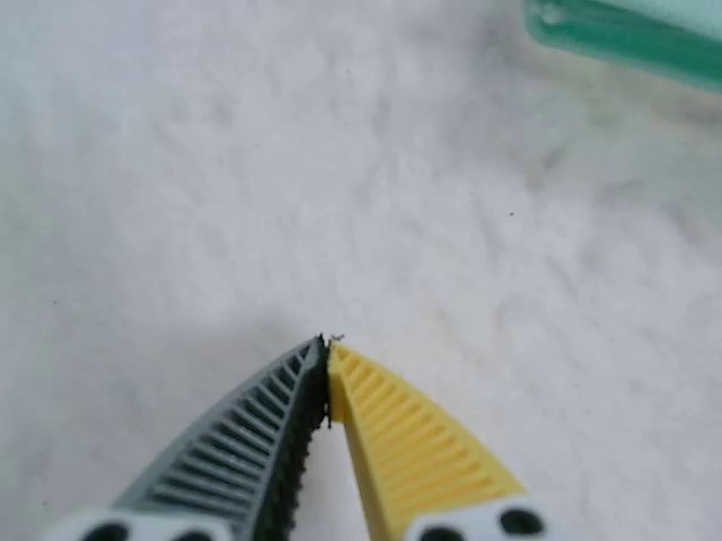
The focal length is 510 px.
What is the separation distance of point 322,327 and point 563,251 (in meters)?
0.072

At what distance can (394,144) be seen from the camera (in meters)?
0.154

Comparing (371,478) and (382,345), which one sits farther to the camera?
(382,345)

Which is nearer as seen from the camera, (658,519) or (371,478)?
(371,478)

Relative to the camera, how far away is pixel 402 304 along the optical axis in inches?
5.78

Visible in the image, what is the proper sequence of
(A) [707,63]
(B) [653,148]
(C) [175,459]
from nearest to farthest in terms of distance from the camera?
(C) [175,459] → (A) [707,63] → (B) [653,148]

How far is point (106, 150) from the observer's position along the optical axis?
0.541 ft

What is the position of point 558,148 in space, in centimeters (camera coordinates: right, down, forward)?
(5.7, -3.6, 14.9)

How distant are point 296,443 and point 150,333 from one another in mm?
76

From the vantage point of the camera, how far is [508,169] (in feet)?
0.490

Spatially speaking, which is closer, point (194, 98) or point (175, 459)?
point (175, 459)

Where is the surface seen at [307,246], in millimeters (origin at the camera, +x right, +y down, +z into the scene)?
(-16, -7, 152)

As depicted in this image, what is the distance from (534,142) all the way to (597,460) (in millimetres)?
90

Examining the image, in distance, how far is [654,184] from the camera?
144 millimetres

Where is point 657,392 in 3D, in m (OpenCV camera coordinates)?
(0.079, 0.033, 0.137)

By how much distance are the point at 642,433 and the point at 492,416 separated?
0.039m

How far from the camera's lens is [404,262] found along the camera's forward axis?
0.149 metres

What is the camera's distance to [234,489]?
85 millimetres

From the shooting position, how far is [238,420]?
0.336 feet

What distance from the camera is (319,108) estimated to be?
15.9 cm

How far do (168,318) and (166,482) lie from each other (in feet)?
0.249

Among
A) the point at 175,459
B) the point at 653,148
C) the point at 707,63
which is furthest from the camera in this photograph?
the point at 653,148

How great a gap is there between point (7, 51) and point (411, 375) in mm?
175
